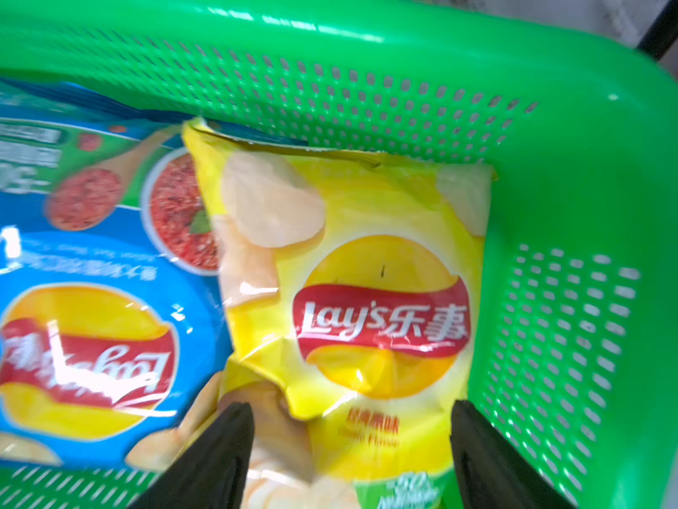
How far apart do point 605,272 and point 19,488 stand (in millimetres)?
323

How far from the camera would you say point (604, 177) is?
111mm

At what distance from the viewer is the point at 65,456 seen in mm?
156

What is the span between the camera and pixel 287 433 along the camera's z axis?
13.2cm

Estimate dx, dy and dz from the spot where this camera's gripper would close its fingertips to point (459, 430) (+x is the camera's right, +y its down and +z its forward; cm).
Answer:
(3.3, 0.0, -0.8)

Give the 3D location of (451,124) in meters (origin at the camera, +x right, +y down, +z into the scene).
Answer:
(0.053, -0.057, 0.131)

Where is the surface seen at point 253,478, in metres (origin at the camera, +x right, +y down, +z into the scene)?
(-0.036, 0.089, 0.124)

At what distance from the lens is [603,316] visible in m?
0.118

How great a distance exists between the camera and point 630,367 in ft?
0.348

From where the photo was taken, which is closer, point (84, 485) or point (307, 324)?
point (307, 324)

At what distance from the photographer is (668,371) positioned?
9.8cm

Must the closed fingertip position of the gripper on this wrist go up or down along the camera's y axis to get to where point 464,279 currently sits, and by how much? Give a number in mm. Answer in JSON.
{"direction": "up", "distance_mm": 40}

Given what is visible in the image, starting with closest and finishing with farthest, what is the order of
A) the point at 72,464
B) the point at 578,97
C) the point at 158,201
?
the point at 578,97 → the point at 158,201 → the point at 72,464

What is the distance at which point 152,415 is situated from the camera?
0.496 feet

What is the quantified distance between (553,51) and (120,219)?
0.184m

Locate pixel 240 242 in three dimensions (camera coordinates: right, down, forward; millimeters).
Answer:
(-40, -5, 120)

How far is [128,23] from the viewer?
116 millimetres

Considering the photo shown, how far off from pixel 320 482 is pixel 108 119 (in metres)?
0.185

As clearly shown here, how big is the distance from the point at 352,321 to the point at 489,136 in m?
0.104

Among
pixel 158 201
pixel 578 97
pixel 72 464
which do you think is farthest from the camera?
pixel 72 464

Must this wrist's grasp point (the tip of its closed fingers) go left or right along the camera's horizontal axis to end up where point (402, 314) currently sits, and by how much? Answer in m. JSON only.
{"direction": "right", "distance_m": 0.023}

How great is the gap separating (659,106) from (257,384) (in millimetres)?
192

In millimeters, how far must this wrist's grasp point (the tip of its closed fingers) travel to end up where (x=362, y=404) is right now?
36

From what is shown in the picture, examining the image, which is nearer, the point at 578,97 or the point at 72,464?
the point at 578,97

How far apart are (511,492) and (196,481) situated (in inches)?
2.73

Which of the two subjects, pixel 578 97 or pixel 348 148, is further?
pixel 348 148

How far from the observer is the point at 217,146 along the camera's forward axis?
0.399ft
